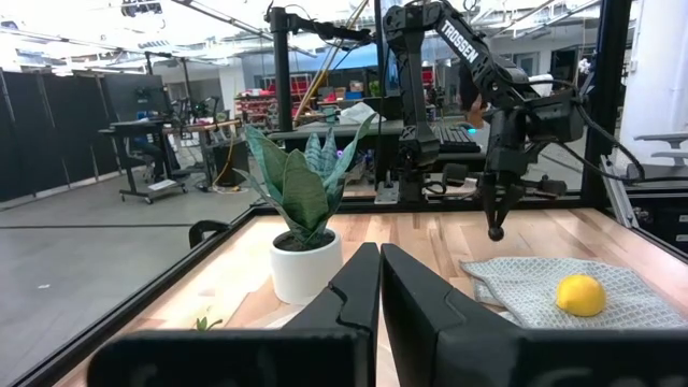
Prompt: Looking at the gripper, is the potted plant @ column 302, row 175 off to its left or its right? Reply in plain English.
Response: It's left for the potted plant @ column 302, row 175.

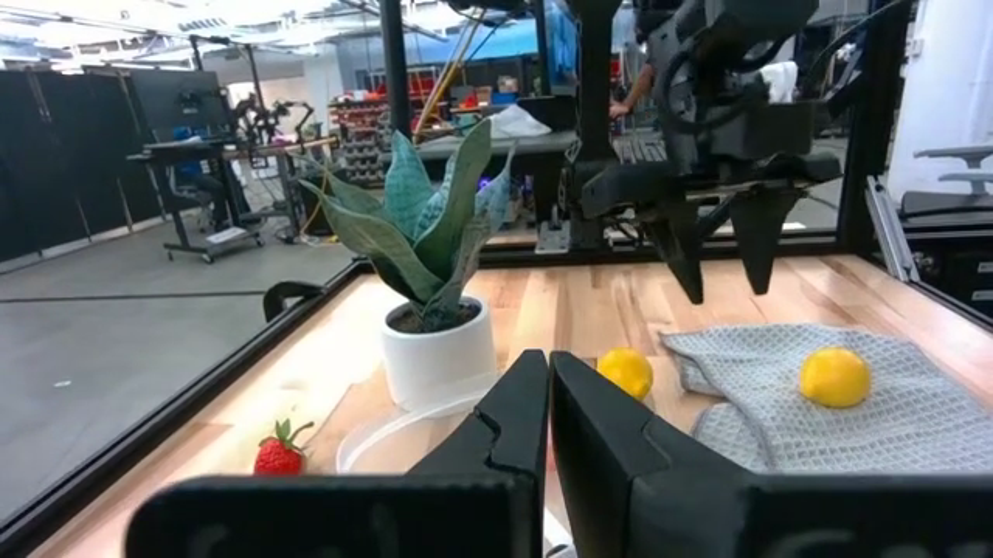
Prompt: Looking at the gripper, is the potted plant @ column 422, row 231 off to its left or its right? Reply in plain English.
Response: It's left for the potted plant @ column 422, row 231.

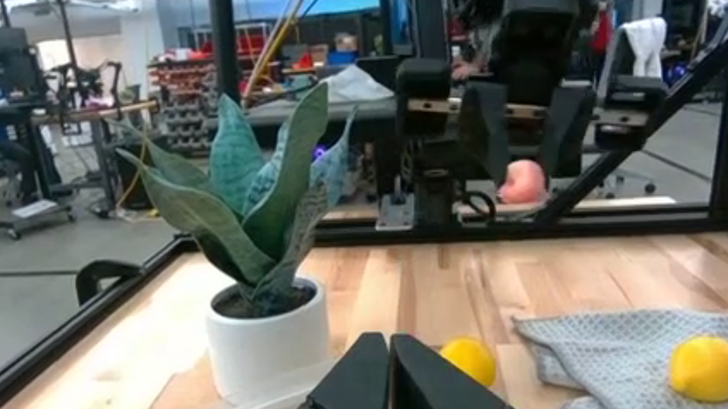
Prompt: Looking at the gripper, is the potted plant @ column 249, row 208 off to its left or its right? Reply in plain English.
Response: It's left for the potted plant @ column 249, row 208.

